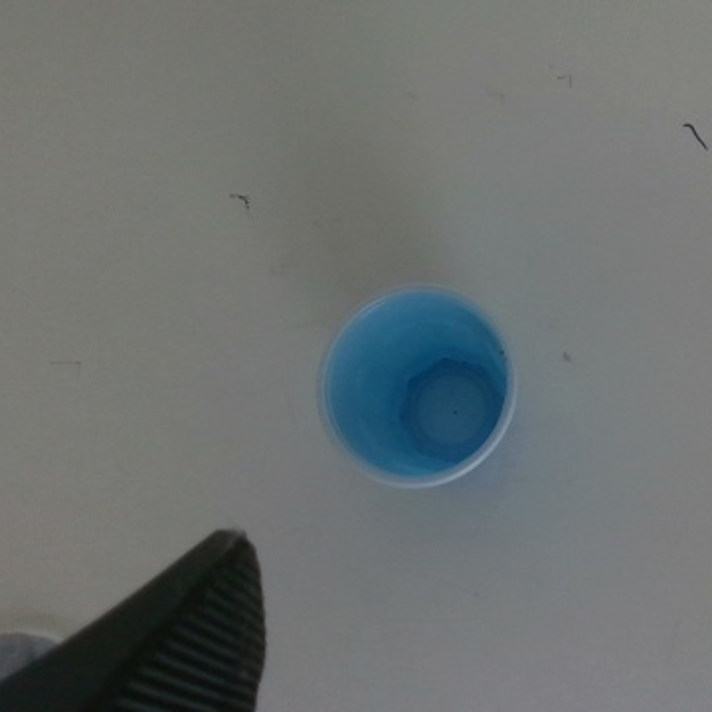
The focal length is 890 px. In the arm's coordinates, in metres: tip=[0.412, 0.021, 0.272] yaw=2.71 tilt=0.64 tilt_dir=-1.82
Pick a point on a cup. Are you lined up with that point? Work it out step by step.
Cup: at (416, 388)
Going straight down, the gripper lands at: (587, 613)
Gap right in the picture ≈ -0.071 m
Gap up in the picture ≈ 0.094 m
Picture right, in the arm's axes = (cos(yaw), sin(yaw)) = (cos(2.71), sin(2.71)) = (-0.908, 0.418)
Picture up, in the arm's axes = (-sin(yaw), cos(yaw)) = (-0.418, -0.908)
Move = gap right * picture right + gap up * picture up = -0.071 * (-0.908, 0.418) + 0.094 * (-0.418, -0.908) = (0.025, -0.115) m
New position = tip + move = (0.412, 0.021) + (0.025, -0.115) = (0.437, -0.094) m
Distance to move = sqrt(0.025^2 + (-0.115)^2) = 0.118 m
Lined up (within 0.02 m)? 0.118 >= 0.02, so no
